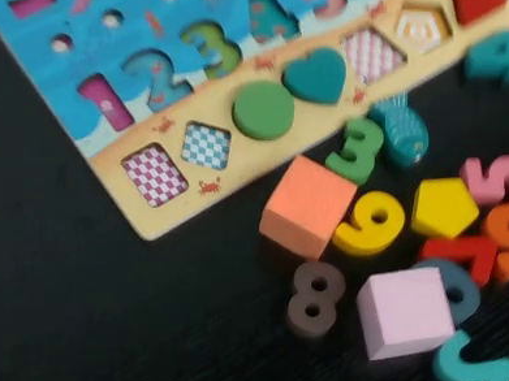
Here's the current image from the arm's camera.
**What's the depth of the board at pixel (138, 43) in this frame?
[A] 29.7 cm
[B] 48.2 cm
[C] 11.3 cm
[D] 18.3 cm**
B

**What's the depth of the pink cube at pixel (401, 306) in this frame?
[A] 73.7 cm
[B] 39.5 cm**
B

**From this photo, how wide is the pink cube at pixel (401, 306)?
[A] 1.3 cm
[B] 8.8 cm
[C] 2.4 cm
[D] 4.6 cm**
D

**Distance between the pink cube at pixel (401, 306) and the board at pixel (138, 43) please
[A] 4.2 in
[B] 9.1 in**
B

